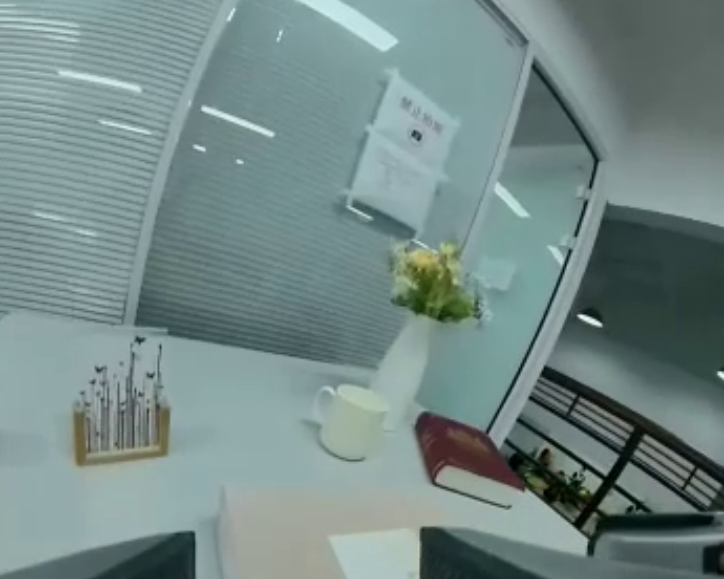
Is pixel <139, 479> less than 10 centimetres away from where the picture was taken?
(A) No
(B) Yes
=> (A)
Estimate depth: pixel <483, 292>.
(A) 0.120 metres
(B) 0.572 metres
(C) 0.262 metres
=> (B)
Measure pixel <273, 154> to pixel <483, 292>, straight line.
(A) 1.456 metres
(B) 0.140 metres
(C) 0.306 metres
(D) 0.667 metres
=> (D)
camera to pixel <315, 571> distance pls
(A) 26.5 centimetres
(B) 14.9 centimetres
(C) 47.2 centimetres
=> (B)
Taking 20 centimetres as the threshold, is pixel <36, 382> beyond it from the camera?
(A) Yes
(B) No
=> (A)
